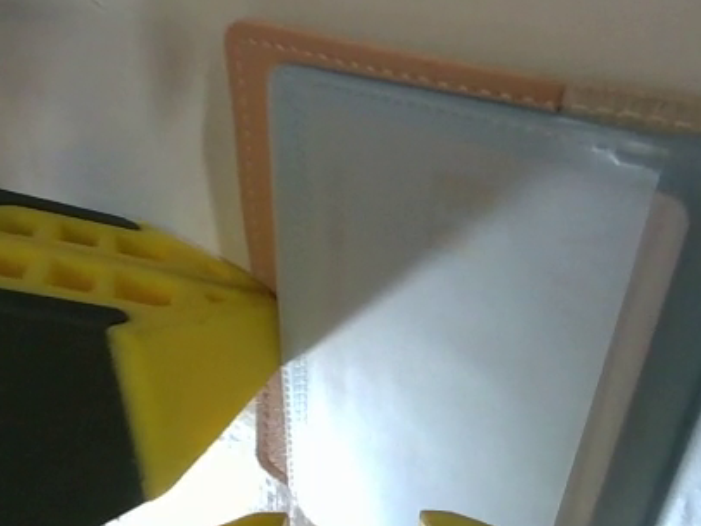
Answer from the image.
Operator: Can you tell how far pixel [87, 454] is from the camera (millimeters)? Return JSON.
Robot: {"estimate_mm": 109}
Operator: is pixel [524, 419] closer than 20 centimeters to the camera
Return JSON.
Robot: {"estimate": true}
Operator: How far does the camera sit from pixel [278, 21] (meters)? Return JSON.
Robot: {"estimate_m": 0.113}
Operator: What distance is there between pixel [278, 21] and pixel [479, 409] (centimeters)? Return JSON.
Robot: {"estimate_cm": 7.0}
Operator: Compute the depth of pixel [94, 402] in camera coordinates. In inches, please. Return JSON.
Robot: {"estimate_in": 4.2}
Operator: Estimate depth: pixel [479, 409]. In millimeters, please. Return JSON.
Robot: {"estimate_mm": 104}
